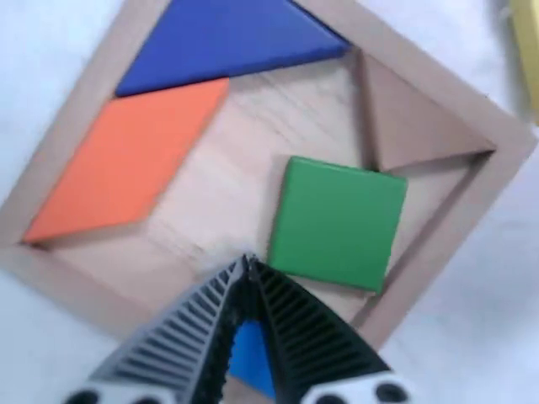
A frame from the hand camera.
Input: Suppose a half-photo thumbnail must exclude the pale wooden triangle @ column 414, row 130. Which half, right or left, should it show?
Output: Left
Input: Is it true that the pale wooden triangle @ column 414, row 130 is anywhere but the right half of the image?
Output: No
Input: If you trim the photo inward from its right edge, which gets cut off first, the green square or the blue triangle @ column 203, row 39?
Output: The green square
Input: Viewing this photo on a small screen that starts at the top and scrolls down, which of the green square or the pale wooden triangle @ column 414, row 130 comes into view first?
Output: The pale wooden triangle
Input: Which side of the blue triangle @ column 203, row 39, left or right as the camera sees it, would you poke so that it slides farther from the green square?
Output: Right
